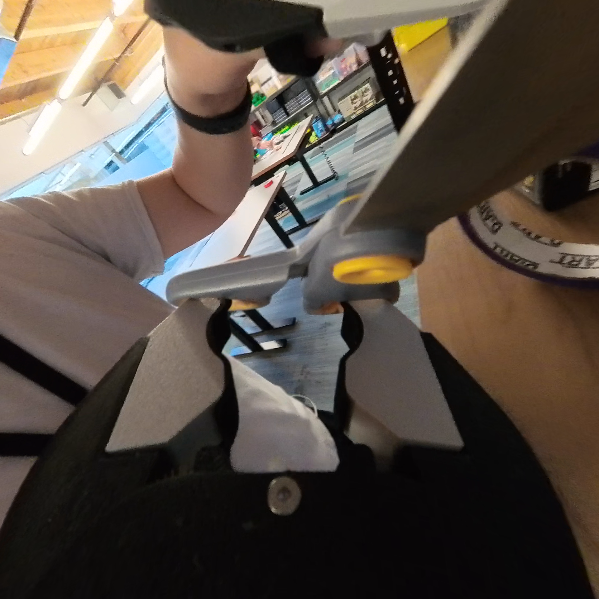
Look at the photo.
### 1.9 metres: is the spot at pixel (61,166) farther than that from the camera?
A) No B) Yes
B

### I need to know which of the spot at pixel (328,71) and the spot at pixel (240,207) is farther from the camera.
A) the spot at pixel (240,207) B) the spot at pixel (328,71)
B

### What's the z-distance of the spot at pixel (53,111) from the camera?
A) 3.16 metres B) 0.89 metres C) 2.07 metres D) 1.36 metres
A

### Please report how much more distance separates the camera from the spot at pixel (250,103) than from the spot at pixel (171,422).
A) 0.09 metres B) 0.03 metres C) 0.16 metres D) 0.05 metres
C

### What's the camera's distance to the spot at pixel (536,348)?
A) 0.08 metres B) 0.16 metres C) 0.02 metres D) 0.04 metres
B

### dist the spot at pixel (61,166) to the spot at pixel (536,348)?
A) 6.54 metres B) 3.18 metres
A

